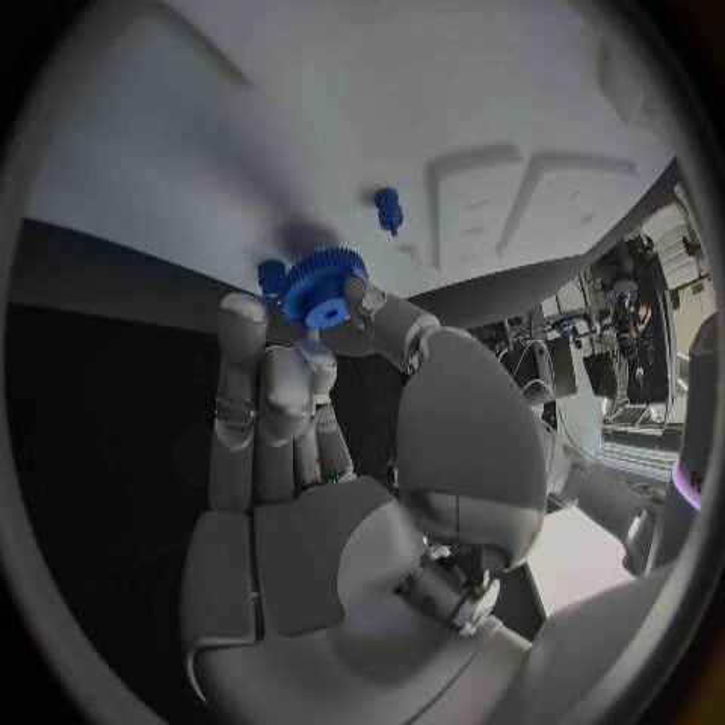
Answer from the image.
hey which is further back, pixel (411, 260) or the short blue peg at (272, 277) Answer: pixel (411, 260)
hey which is further back, pixel (385, 180) or pixel (473, 239) Answer: pixel (473, 239)
hey which is further back, the gear at (323, 286) or pixel (535, 331) Answer: pixel (535, 331)
